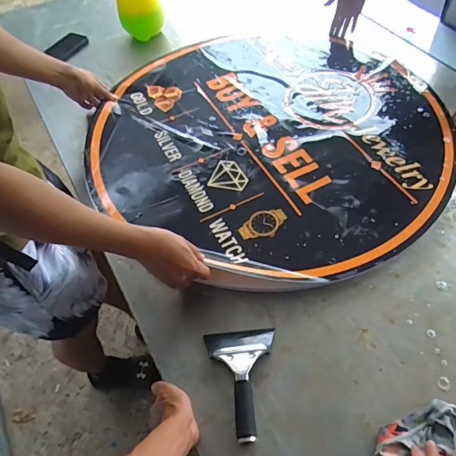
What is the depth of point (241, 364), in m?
0.629
